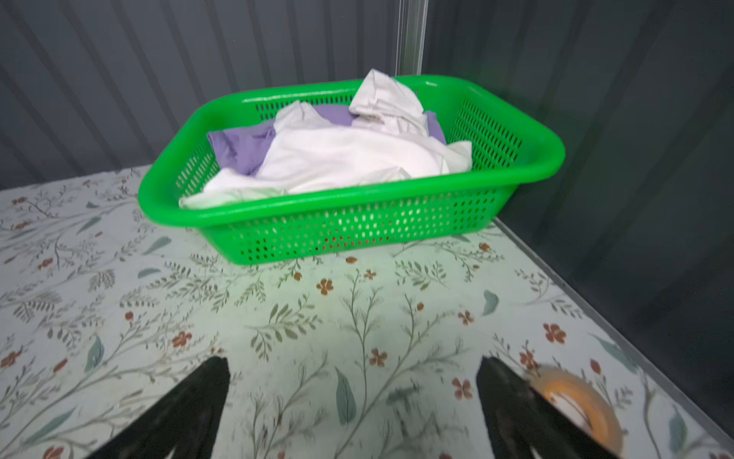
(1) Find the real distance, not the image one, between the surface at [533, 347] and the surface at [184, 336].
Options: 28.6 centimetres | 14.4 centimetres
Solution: 28.6 centimetres
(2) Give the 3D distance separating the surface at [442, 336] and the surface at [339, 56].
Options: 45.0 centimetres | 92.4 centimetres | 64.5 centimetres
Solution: 45.0 centimetres
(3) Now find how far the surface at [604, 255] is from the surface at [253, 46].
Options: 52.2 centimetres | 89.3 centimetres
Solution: 52.2 centimetres
